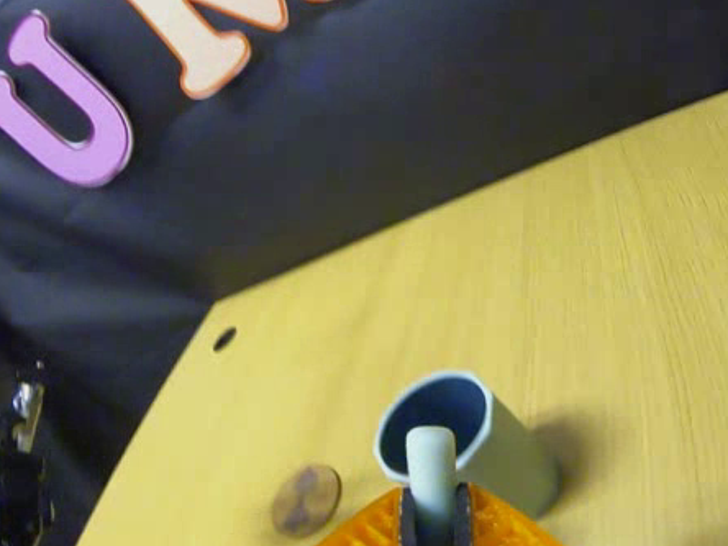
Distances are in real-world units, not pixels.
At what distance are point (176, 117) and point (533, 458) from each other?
2.168 feet

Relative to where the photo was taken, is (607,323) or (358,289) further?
(358,289)

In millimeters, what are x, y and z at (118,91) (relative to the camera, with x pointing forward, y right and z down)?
(667, -363, -295)

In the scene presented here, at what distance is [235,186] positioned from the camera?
2.455ft

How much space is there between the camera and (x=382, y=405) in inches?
18.30

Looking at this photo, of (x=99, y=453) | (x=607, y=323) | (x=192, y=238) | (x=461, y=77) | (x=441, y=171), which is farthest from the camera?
(x=99, y=453)

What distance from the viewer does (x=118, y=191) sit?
78.8 centimetres

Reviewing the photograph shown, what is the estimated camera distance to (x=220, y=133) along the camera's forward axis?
2.265 ft

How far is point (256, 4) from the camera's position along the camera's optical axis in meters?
0.554

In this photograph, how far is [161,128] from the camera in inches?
27.61

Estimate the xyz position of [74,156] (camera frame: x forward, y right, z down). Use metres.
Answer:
(0.742, -0.472, -0.209)

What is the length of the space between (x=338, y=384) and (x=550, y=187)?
1.108 ft

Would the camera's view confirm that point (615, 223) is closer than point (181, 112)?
Yes

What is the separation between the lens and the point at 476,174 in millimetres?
649

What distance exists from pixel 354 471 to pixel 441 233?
34.4 centimetres

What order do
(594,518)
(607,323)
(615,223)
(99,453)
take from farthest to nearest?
(99,453) → (615,223) → (607,323) → (594,518)

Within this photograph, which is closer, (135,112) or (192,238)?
(135,112)

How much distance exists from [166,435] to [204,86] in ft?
1.829

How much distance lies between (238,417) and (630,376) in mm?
464

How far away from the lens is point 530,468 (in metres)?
0.271

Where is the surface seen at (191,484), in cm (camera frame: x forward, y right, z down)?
(56.8, -21.6, 28.6)

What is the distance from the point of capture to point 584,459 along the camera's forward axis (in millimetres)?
293

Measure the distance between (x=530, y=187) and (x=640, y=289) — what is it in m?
0.257
